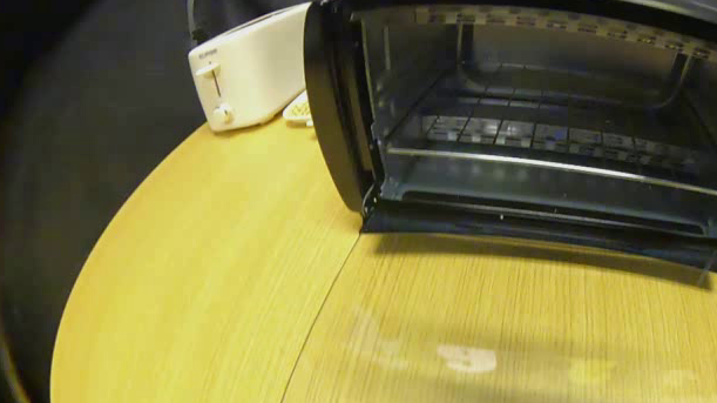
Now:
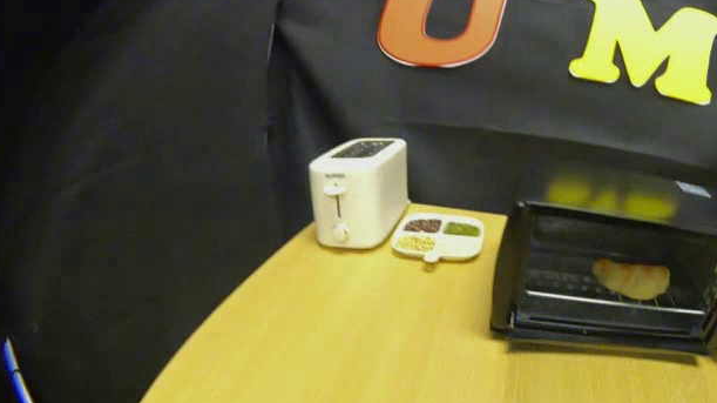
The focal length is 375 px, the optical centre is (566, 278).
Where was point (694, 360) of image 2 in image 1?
[704, 279]
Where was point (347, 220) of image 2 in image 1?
[228, 97]
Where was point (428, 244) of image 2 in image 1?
hidden
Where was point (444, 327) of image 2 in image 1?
[301, 219]
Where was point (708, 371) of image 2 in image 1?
out of view
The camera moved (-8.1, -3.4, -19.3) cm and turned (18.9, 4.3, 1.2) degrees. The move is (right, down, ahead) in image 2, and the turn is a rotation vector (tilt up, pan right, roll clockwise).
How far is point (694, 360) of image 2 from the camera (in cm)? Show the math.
Match in image 1: (704, 279)
Lens distortion: too large to triangulate
Estimated depth ≈ 44.3 cm
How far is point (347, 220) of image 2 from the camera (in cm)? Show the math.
Match in image 1: (228, 97)
Lens distortion: too large to triangulate
Estimated depth ≈ 46.7 cm
